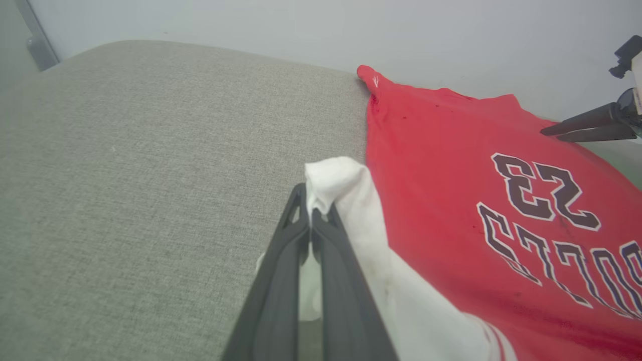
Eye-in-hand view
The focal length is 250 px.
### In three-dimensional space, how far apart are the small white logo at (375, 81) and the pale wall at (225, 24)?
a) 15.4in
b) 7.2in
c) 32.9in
a

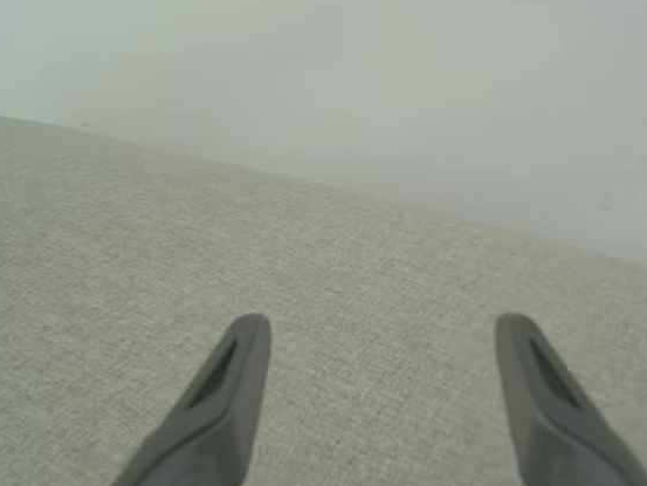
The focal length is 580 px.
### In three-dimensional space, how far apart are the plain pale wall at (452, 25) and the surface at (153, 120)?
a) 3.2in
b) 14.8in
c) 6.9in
b

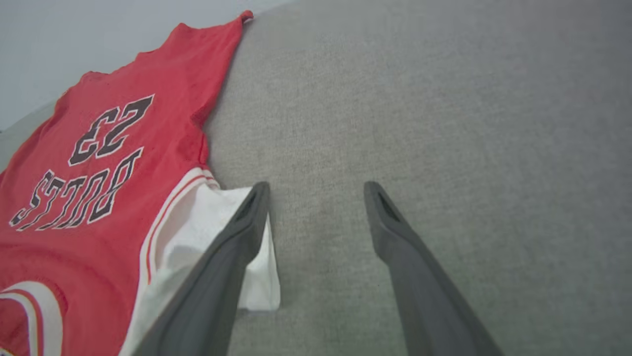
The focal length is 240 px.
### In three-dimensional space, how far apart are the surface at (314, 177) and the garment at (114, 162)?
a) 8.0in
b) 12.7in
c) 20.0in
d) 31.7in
a

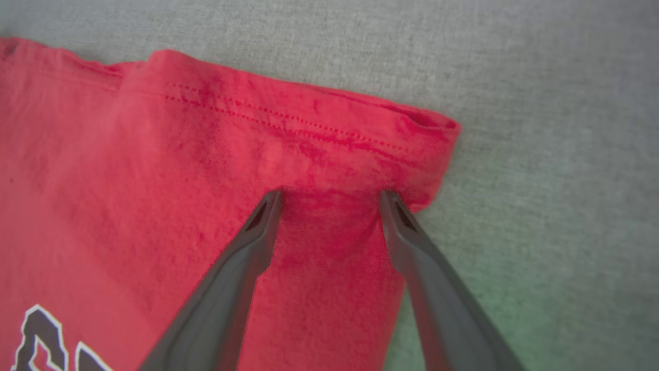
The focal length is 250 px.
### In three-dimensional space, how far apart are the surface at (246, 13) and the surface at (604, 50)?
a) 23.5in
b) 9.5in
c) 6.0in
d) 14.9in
c

